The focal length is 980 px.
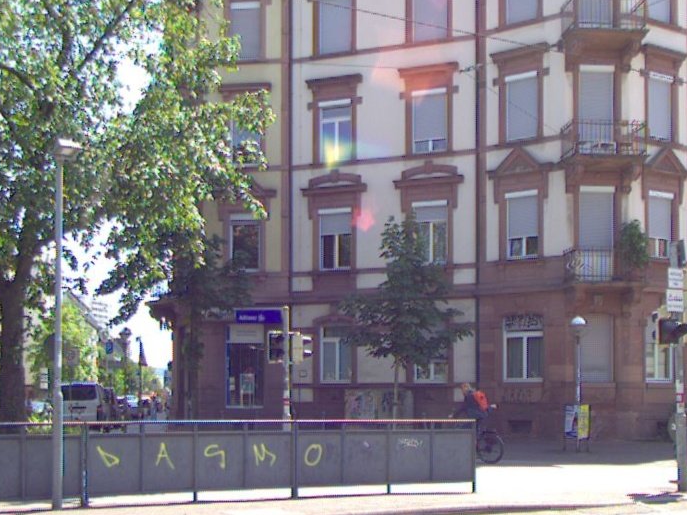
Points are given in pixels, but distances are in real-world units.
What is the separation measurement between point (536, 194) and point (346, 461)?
1942 centimetres

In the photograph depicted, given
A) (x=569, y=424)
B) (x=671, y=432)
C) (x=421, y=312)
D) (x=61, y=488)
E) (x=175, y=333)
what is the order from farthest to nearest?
(x=175, y=333) > (x=421, y=312) > (x=569, y=424) > (x=671, y=432) > (x=61, y=488)

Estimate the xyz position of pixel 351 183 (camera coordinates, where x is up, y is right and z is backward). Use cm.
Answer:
(235, 27, -3395)

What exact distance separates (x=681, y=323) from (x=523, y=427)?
612 inches

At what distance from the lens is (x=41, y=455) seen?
11191 mm

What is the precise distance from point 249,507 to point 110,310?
20.5m

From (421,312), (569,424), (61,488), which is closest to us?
(61,488)

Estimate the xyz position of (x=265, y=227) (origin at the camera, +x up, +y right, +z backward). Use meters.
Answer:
(0.98, -2.74, -34.69)

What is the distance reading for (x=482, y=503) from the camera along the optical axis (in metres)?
12.1

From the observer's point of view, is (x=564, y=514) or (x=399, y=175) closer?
(x=564, y=514)

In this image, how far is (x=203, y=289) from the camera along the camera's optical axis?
31.4m

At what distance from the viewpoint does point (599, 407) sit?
30.0 m

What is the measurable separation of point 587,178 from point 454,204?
14.1 ft

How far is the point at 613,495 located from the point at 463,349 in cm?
1886

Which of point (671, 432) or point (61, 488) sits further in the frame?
point (671, 432)

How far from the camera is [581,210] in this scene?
3097cm

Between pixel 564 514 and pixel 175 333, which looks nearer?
pixel 564 514

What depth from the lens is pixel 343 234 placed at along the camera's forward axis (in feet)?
129

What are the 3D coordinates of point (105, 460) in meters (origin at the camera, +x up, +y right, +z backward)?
(-2.34, -2.87, -11.61)

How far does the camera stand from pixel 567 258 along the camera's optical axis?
2966 centimetres

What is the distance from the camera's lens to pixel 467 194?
32.7 m

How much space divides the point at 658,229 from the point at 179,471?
23.5 metres

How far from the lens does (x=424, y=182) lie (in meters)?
33.2
